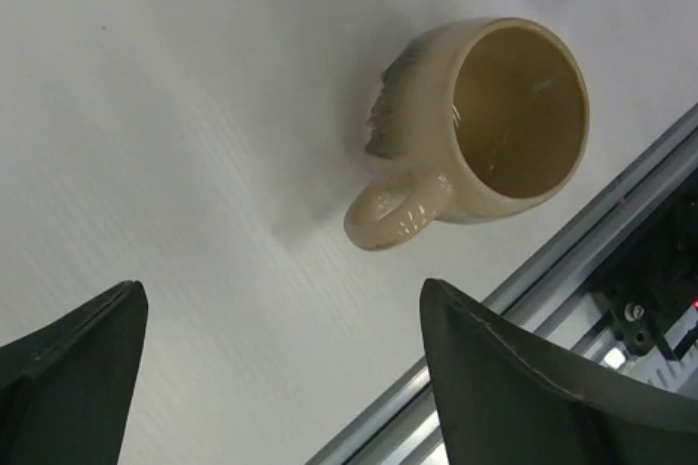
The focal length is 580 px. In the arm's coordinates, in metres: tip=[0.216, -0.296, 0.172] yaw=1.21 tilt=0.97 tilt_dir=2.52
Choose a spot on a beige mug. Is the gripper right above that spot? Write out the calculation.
Beige mug: pixel (479, 120)
Where the gripper would land: (175, 274)
Gap right in the image ≈ 0.166 m
Gap up in the image ≈ 0.086 m
Image right, in the arm's axes = (cos(yaw), sin(yaw)) = (cos(1.21), sin(1.21)) = (0.353, 0.936)
Image up, in the arm's axes = (-sin(yaw), cos(yaw)) = (-0.936, 0.353)
Move = gap right × image right + gap up × image up = 0.166 × (0.353, 0.936) + 0.086 × (-0.936, 0.353) = (-0.022, 0.186) m
Target = tip + move = (0.216, -0.296) + (-0.022, 0.186) = (0.194, -0.110) m
Length of the move = √((-0.022)² + 0.186²) = 0.187 m
Lined up (within 0.02 m)? 0.187 ≥ 0.02, so no
